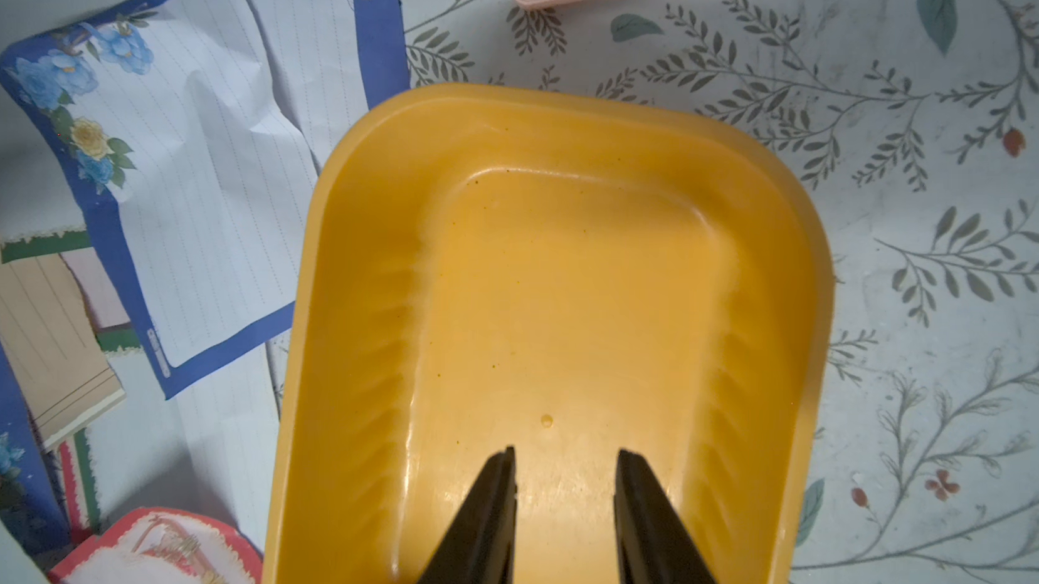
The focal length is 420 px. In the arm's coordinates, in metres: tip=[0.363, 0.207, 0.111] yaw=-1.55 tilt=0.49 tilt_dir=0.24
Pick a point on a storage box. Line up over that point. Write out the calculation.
Storage box: pixel (553, 284)
Spot straight below the gripper: (598, 365)
Offset right in the picture ≈ -0.020 m
Offset up in the picture ≈ 0.033 m
Picture right, in the arm's axes = (cos(yaw), sin(yaw)) = (cos(-1.55), sin(-1.55)) = (0.021, -1.000)
Picture up, in the arm's axes = (-sin(yaw), cos(yaw)) = (1.000, 0.021)
Move = offset right · picture right + offset up · picture up = -0.020 · (0.021, -1.000) + 0.033 · (1.000, 0.021) = (0.033, 0.021) m
New position = tip + move = (0.363, 0.207) + (0.033, 0.021) = (0.396, 0.228) m
Distance to move = √(0.033² + 0.021²) = 0.039 m
Lined up already (within 0.02 m)? 0.039 ≥ 0.02, so no
